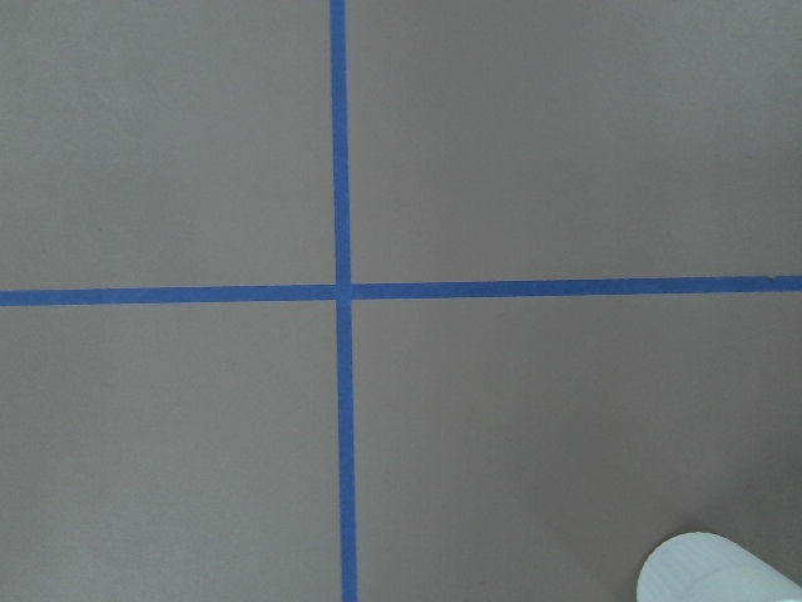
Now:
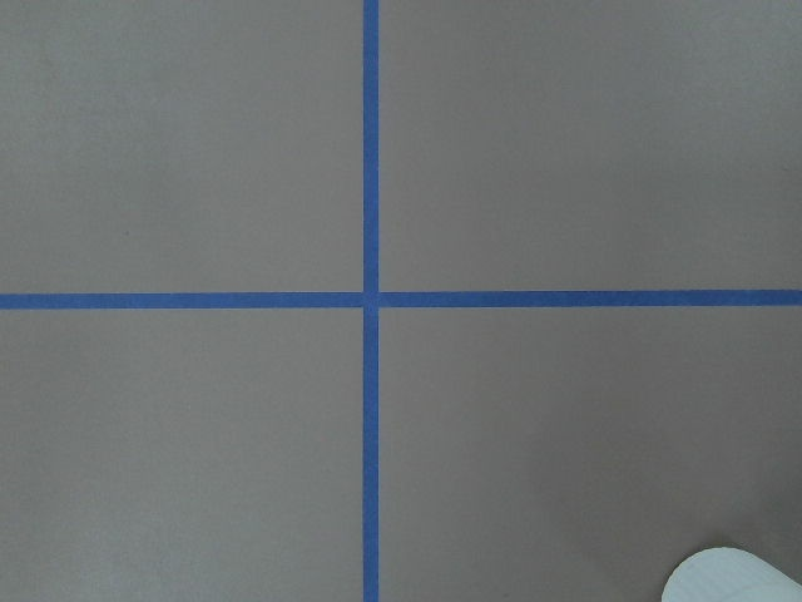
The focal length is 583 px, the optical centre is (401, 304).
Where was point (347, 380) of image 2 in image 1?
[321, 373]
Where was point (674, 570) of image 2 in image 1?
[649, 555]
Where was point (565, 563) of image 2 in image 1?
[541, 551]
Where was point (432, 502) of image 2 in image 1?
[408, 492]
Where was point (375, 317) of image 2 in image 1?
[347, 310]
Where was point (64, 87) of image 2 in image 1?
[36, 86]
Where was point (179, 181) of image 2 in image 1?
[152, 177]
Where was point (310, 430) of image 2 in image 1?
[285, 423]
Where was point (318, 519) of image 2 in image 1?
[295, 512]
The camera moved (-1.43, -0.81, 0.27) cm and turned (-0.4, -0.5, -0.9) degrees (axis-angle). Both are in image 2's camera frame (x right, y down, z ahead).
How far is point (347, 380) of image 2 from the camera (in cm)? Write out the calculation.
Match in image 1: (321, 373)
Lens distortion: small
Corrected for the turn = (321, 373) rotated by (0.4, 0.5, 0.9) degrees = (325, 368)
Disparity in x = 325 - 347 = -22 px
Pixels from centre = 325 - 401 = -76 px
Depth = (focal length * move right - pixels from centre * move ahead) / disparity = (583 * (-1.43) - (-76) * 0.27) / (-22) = (-833.69 - (-20.52)) / (-22) = -813.17 / (-22) = 37.0 cm
